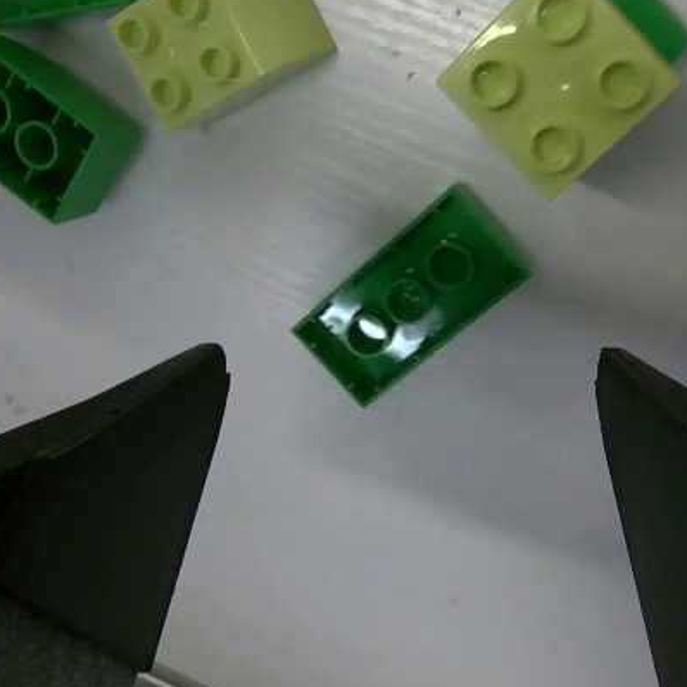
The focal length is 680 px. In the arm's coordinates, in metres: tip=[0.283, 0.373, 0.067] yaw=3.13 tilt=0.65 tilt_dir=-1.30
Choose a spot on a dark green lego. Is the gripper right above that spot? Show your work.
Dark green lego: pixel (451, 264)
Going straight down, the gripper lands at: (443, 311)
Error right in the image ≈ 0.002 m
Error up in the image ≈ 0.013 m
Image right, in the arm's axes = (cos(yaw), sin(yaw)) = (cos(3.13), sin(3.13)) = (-1.000, 0.012)
Image up, in the arm's axes = (-sin(yaw), cos(yaw)) = (-0.012, -1.000)
Move = error right * image right + error up * image up = 0.002 * (-1.000, 0.012) + 0.013 * (-0.012, -1.000) = (-0.002, -0.013) m
Target = tip + move = (0.283, 0.373) + (-0.002, -0.013) = (0.281, 0.360) m
Length of the move = sqrt((-0.002)^2 + (-0.013)^2) = 0.013 m
Lined up (within 0.02 m)? 0.013 < 0.02, so yes
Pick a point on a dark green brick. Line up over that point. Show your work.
Dark green brick: pixel (18, 116)
Going straight down, the gripper lands at: (443, 311)
Error right in the image ≈ -0.115 m
Error up in the image ≈ 0.052 m
Image right, in the arm's axes = (cos(yaw), sin(yaw)) = (cos(3.13), sin(3.13)) = (-1.000, 0.012)
Image up, in the arm's axes = (-sin(yaw), cos(yaw)) = (-0.012, -1.000)
Move = error right * image right + error up * image up = -0.115 * (-1.000, 0.012) + 0.052 * (-0.012, -1.000) = (0.114, -0.053) m
Target = tip + move = (0.283, 0.373) + (0.114, -0.053) = (0.397, 0.320) m
Length of the move = sqrt(0.114^2 + (-0.053)^2) = 0.126 m
Lined up before the move (within 0.02 m)? 0.126 >= 0.02, so no
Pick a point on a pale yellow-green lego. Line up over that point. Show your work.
Pale yellow-green lego: pixel (560, 78)
Going straight down, the gripper lands at: (443, 311)
Error right in the image ≈ 0.030 m
Error up in the image ≈ 0.059 m
Image right, in the arm's axes = (cos(yaw), sin(yaw)) = (cos(3.13), sin(3.13)) = (-1.000, 0.012)
Image up, in the arm's axes = (-sin(yaw), cos(yaw)) = (-0.012, -1.000)
Move = error right * image right + error up * image up = 0.030 * (-1.000, 0.012) + 0.059 * (-0.012, -1.000) = (-0.031, -0.059) m
Target = tip + move = (0.283, 0.373) + (-0.031, -0.059) = (0.252, 0.314) m
Length of the move = sqrt((-0.031)^2 + (-0.059)^2) = 0.067 m
Lined up before the move (within 0.02 m)? 0.067 >= 0.02, so no
